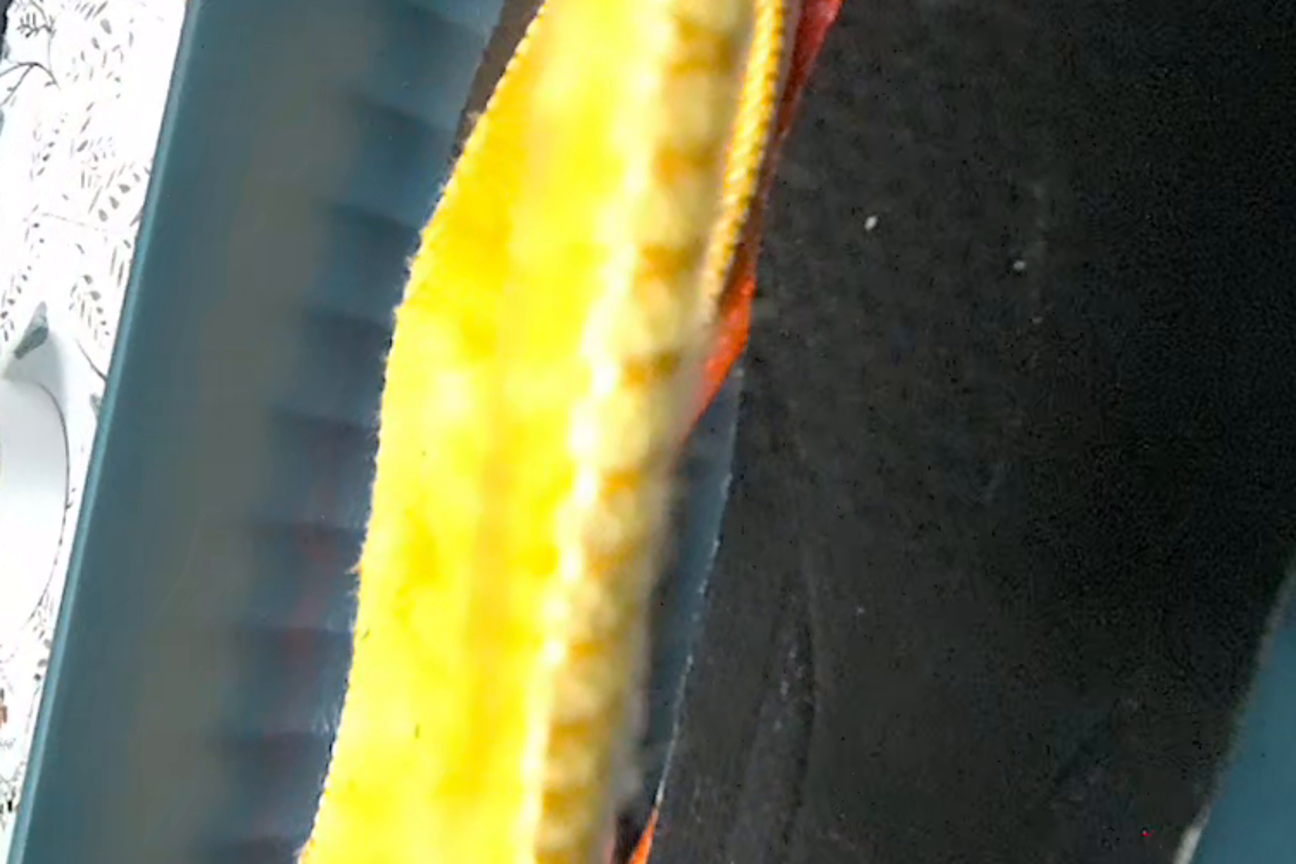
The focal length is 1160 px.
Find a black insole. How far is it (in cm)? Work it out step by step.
Pixel: (1062, 340)
Endpoints: (734, 482), (1257, 652)
Size in pixels = sqrt((1257 - 734)^2 + (652 - 482)^2) = 550 px
Real size: about 7.0 cm
Distance = focal length * real size / size in pixels = 1160 * 7.0 / 550 = 14.8 cm
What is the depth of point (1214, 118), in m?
0.134
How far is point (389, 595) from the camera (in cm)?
21.9
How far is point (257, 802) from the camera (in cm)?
25.8
